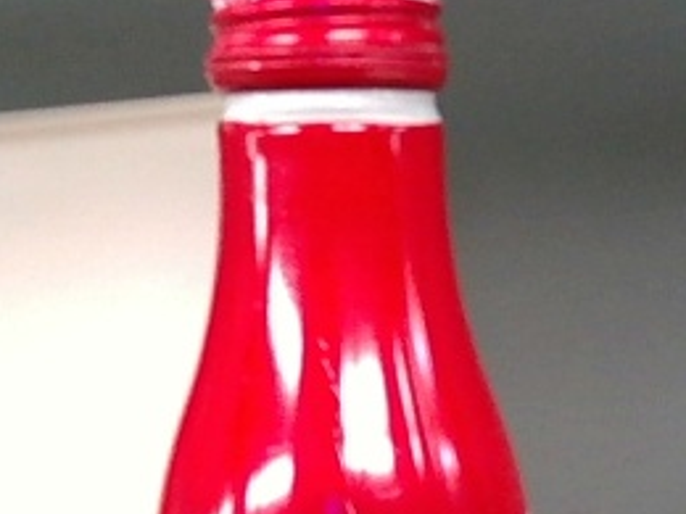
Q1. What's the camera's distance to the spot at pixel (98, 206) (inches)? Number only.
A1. 16.3

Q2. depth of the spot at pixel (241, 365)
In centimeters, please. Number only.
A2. 11.3

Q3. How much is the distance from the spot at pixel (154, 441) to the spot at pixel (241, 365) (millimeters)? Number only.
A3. 300

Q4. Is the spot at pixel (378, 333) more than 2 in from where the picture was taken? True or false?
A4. true

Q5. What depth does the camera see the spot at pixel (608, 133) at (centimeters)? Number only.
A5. 38.6

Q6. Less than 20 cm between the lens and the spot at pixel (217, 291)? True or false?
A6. true

